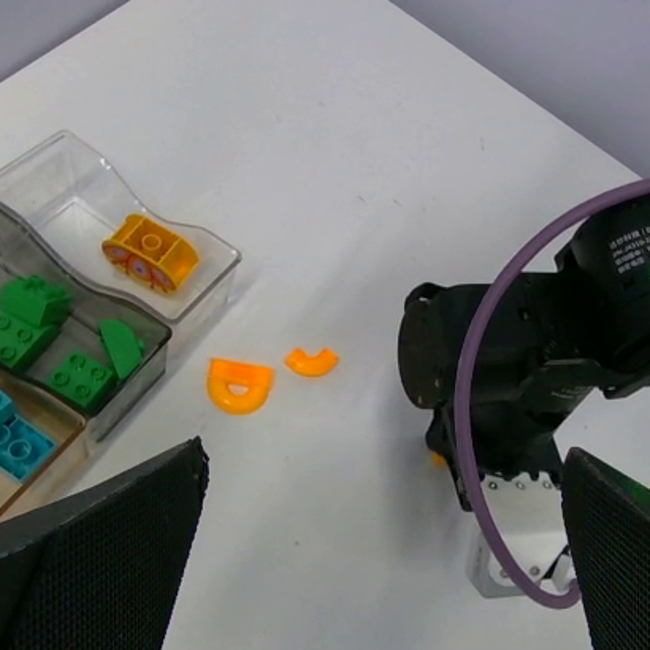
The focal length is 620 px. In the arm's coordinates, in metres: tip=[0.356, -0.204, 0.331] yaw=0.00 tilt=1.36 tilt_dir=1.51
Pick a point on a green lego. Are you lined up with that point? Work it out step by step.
Green lego: at (10, 340)
Spot straight below the gripper: (249, 610)
Offset right in the picture ≈ -0.184 m
Offset up in the picture ≈ 0.160 m
Picture right, in the arm's axes = (cos(yaw), sin(yaw)) = (cos(0.00), sin(0.00)) = (1.000, 0.000)
Picture up, in the arm's axes = (-sin(yaw), cos(yaw)) = (0.000, 1.000)
Move = offset right × picture right + offset up × picture up = -0.184 × (1.000, 0.000) + 0.160 × (0.000, 1.000) = (-0.184, 0.160) m
New position = tip + move = (0.356, -0.204) + (-0.184, 0.160) = (0.172, -0.044) m
Distance to move = √((-0.184)² + 0.160²) = 0.244 m
Lined up (within 0.02 m)? 0.244 ≥ 0.02, so no
